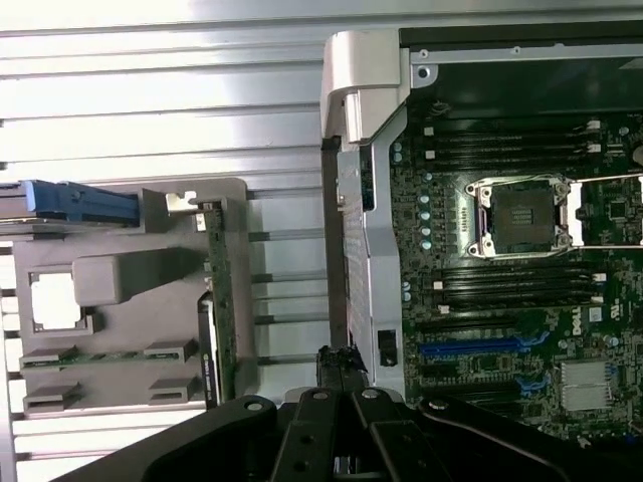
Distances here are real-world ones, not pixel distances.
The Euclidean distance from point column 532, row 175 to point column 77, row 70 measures 0.433 m.
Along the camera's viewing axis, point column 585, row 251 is 0.361 m out.
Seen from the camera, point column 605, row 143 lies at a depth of 0.359 m.
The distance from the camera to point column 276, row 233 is 0.375 m.
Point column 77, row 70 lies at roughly 0.368 m from the camera.
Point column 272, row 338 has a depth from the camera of 0.379 m.
